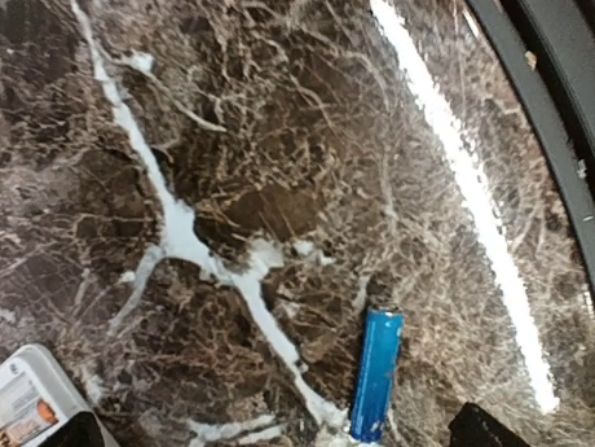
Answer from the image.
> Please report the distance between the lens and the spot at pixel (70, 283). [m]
About 0.138 m
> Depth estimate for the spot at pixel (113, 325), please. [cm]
About 13.7 cm
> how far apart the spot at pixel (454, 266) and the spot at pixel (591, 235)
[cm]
About 4.9 cm
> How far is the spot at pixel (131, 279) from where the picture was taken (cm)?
About 13.6 cm
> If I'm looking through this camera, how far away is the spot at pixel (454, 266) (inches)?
About 5.0 in
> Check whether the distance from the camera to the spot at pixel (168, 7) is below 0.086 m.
No
